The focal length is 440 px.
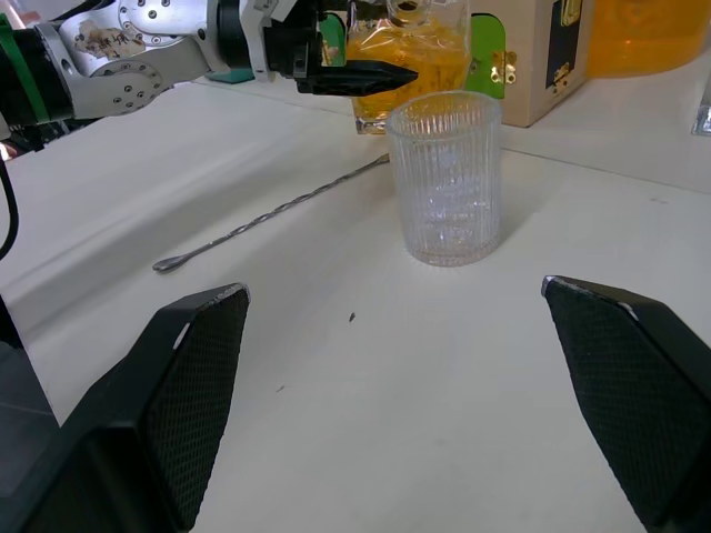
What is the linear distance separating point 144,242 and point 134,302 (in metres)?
0.079

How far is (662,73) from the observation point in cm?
44.1

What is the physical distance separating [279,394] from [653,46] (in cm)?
48.5

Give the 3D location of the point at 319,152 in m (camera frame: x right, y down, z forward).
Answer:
(-0.037, -0.113, 0.457)

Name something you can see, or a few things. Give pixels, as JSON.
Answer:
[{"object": "glass", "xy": [450, 179]}]

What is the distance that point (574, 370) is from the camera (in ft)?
0.306

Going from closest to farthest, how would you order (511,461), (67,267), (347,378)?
1. (511,461)
2. (347,378)
3. (67,267)

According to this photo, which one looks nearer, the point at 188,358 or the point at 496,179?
the point at 188,358

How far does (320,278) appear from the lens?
0.306 m

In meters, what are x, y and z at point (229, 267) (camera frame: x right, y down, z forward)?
(-0.096, 0.005, 0.334)

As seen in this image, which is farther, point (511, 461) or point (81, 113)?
point (81, 113)

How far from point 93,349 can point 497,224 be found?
284 mm

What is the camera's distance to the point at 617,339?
76 millimetres

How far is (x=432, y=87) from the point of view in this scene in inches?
13.24

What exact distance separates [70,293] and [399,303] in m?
0.266

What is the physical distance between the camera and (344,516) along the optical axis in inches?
7.25

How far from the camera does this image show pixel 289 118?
546 millimetres

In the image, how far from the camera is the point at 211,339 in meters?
0.079
